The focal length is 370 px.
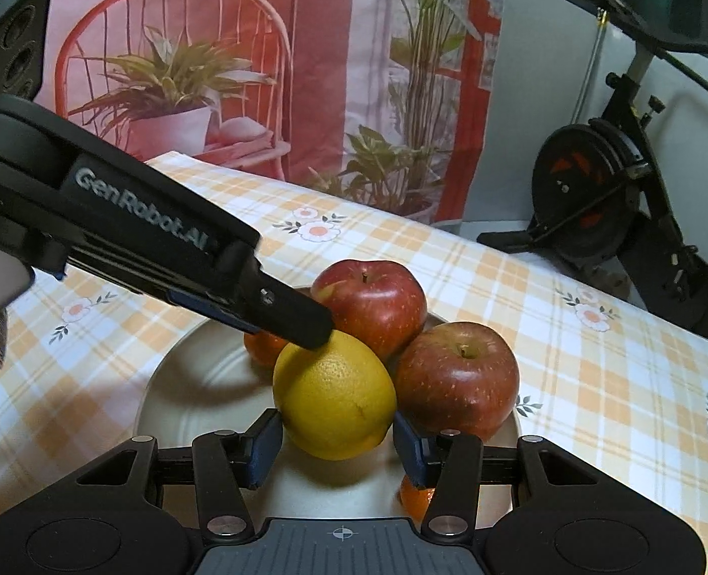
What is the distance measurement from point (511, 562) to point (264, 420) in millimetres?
92

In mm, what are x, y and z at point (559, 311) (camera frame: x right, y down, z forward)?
(177, 17, 290)

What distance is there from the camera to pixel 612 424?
20.1 centimetres

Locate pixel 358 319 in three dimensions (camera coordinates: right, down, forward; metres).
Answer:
(0.002, 0.016, 0.188)

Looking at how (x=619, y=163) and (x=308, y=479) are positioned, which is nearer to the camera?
(x=308, y=479)

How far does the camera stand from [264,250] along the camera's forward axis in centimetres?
32.2

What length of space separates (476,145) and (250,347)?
2.779 feet

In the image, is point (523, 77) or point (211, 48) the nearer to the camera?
point (211, 48)

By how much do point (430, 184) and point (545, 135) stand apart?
73.6cm

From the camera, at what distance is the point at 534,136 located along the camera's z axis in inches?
48.59

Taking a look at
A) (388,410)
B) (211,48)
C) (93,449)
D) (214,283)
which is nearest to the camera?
(214,283)

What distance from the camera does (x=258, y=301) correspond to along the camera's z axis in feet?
0.38

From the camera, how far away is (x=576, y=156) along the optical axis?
1.01 metres

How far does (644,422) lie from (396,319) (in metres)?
0.21

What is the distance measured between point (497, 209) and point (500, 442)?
140.8cm

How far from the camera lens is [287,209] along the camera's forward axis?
384 millimetres

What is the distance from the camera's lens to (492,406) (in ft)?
0.49

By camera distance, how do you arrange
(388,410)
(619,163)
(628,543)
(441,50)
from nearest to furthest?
(628,543), (388,410), (441,50), (619,163)

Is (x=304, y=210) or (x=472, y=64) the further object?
(x=472, y=64)

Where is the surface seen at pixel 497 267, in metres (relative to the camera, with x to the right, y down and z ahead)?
(0.134, -0.021, 0.333)

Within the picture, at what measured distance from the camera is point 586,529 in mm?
45

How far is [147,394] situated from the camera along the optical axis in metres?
0.17

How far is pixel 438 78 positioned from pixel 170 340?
0.75m
